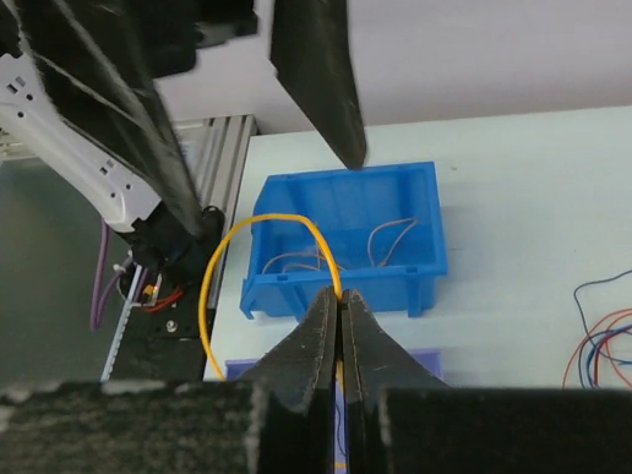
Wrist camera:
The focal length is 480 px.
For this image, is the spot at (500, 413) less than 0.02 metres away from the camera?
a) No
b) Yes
a
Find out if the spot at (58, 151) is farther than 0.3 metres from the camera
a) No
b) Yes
b
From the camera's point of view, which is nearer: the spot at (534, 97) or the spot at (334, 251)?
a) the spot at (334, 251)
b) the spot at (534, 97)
a
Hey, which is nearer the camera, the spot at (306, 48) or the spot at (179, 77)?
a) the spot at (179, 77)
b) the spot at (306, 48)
b
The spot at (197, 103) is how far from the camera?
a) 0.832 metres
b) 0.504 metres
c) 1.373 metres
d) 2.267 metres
a
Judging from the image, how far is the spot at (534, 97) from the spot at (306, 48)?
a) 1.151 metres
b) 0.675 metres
b
